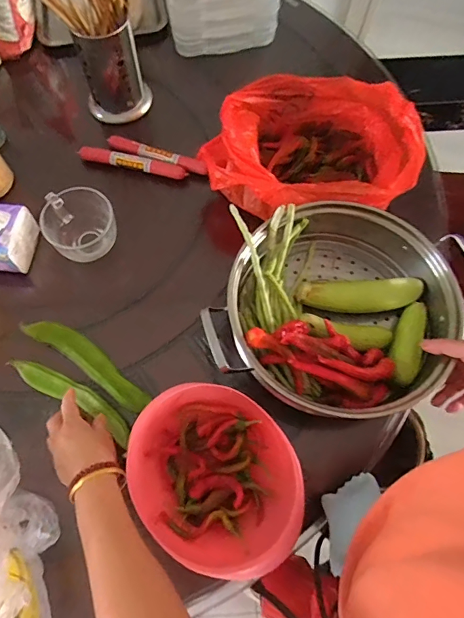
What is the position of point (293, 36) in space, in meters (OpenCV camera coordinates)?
(0.120, -0.543, 0.830)

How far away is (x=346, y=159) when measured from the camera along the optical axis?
68.6cm

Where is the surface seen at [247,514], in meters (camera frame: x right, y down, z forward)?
(0.017, 0.245, 0.508)

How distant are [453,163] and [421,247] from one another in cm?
151.7

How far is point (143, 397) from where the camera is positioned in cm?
58.1

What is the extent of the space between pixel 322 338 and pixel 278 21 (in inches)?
24.56

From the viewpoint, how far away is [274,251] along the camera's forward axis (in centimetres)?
60.8

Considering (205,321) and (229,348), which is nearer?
(205,321)

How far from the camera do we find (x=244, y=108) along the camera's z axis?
615 millimetres

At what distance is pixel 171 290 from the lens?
0.717 meters

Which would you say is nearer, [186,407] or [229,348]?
[186,407]

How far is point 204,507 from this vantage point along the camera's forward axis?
19.93 inches

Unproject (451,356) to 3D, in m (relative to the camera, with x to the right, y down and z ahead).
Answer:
(0.269, 0.058, 0.536)

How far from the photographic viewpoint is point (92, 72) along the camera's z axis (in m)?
0.684

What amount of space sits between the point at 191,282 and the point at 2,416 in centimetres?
35.6

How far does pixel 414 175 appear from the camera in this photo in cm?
60.0

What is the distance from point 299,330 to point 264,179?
0.221 m

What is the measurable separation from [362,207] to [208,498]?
442 millimetres

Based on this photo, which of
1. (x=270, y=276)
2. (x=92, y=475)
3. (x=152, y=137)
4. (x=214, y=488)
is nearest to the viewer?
(x=92, y=475)

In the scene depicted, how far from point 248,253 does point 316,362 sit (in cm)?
17.2

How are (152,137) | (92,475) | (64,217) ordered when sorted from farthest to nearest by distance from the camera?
(152,137), (64,217), (92,475)

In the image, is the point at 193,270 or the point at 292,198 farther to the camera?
the point at 193,270

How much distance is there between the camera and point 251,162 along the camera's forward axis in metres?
0.594
